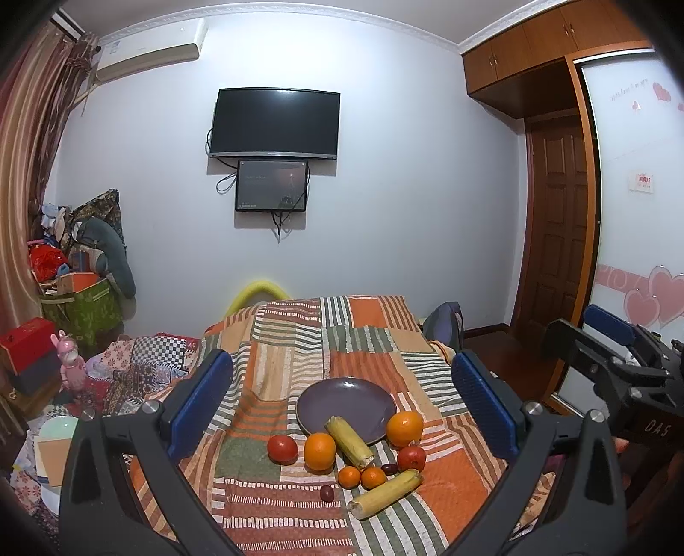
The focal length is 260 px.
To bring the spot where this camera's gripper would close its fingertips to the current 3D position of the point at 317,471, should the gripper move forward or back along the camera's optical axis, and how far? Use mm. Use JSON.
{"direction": "forward", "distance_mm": 192}

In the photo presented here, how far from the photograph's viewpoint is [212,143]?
46.68 inches

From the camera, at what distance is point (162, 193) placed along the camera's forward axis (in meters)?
1.225

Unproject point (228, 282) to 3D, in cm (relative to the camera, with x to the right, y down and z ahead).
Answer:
(-67.4, 4.3, 145.7)

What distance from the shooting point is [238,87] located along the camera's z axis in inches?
44.69

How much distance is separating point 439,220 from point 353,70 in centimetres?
120.0

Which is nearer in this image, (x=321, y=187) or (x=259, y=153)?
(x=259, y=153)

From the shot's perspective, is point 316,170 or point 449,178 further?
point 449,178

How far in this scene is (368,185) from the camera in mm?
1549

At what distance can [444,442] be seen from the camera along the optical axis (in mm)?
366

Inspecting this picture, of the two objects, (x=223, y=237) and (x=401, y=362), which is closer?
(x=401, y=362)

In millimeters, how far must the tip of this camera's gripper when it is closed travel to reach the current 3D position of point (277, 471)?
337

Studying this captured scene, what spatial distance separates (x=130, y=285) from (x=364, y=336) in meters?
1.416

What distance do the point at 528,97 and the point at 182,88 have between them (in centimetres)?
243.4

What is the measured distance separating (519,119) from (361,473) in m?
2.759

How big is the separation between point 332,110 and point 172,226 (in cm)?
115.5

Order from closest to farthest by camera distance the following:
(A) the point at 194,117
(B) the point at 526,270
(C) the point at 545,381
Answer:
(A) the point at 194,117, (C) the point at 545,381, (B) the point at 526,270

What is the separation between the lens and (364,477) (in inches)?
11.46

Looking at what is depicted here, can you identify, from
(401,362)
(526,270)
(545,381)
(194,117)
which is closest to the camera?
(401,362)

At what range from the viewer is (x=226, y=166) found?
1.303 metres

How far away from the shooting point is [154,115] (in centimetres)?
108.0

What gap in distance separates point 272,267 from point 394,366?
1067mm

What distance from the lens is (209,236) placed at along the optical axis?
1368 mm

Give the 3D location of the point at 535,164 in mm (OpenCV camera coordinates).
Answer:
(1682, -971, 1668)

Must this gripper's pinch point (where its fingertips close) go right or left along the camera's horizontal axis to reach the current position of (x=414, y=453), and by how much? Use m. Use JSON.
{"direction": "right", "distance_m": 0.109}

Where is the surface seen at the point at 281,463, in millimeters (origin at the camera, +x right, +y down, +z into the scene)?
(-97, 300, 332)

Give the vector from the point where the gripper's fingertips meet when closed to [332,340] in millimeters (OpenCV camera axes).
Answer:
(-28, 148, 600)
